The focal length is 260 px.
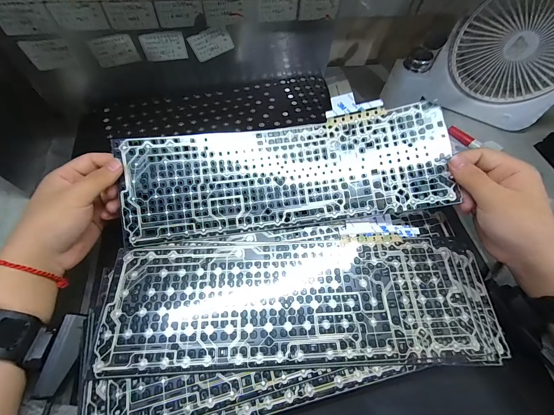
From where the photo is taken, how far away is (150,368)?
0.769 feet

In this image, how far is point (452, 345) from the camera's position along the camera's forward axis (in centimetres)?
25.2

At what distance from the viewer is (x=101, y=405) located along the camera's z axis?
0.22m

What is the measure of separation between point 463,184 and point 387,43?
0.46m

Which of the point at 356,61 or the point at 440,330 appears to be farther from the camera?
the point at 356,61

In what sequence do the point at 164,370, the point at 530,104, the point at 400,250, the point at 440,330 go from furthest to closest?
the point at 530,104
the point at 400,250
the point at 440,330
the point at 164,370

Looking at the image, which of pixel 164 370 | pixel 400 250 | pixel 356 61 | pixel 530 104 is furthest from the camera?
pixel 356 61

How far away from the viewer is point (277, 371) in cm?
24.1

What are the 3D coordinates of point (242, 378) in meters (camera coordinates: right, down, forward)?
(-0.031, 0.155, 0.237)

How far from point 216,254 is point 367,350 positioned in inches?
7.07

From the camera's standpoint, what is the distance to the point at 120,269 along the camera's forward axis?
0.28 m

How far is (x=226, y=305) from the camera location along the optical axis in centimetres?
26.2

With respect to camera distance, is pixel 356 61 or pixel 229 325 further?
pixel 356 61

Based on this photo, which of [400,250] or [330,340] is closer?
[330,340]

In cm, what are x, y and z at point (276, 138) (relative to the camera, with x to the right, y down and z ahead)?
(0.0, -8.3, 31.7)

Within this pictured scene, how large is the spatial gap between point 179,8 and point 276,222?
0.32 m

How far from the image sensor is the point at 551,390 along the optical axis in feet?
0.89

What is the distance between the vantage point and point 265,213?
30.5 cm

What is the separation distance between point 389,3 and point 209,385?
2.246 ft

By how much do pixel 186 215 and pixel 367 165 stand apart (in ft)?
0.71

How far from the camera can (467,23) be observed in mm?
392

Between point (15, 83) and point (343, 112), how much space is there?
1.572 ft

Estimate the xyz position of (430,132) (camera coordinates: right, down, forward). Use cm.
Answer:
(16.9, -8.2, 28.8)
